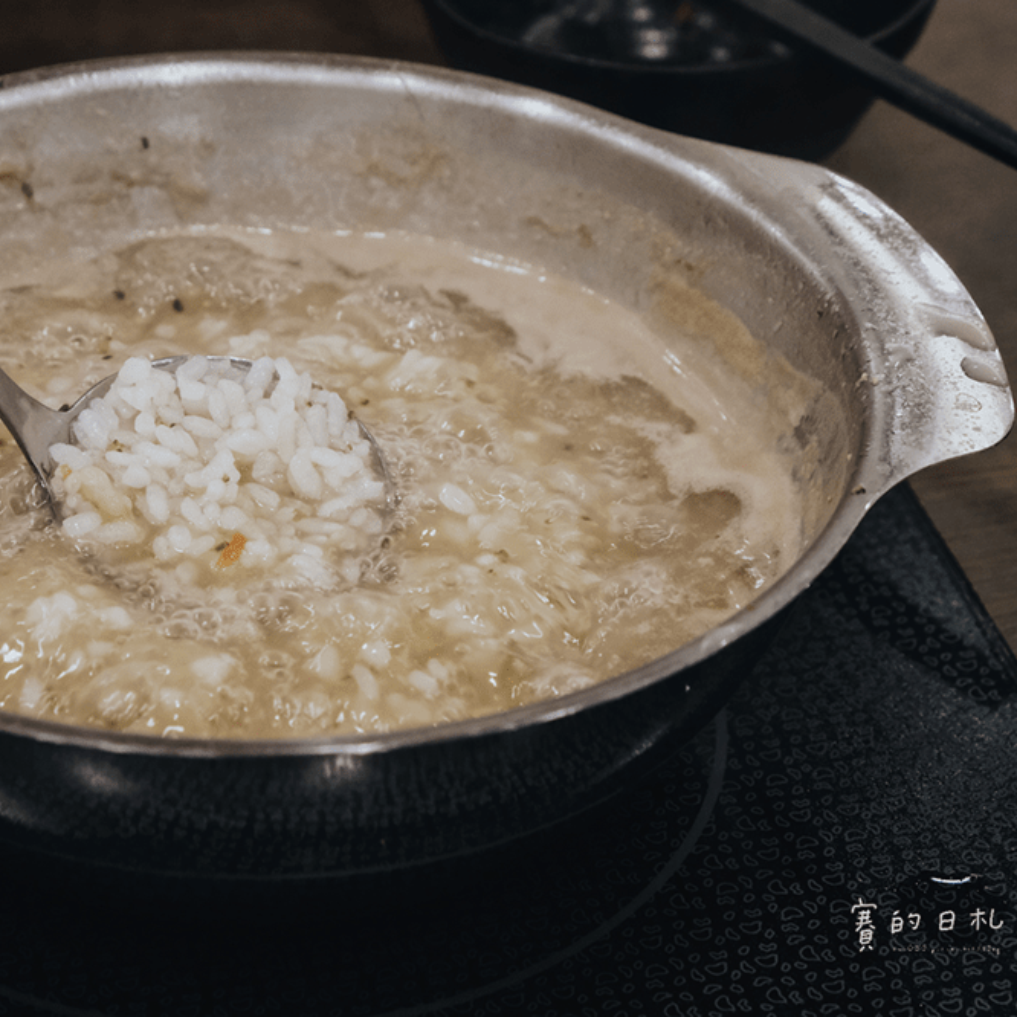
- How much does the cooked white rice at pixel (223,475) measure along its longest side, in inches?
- 3.1 in
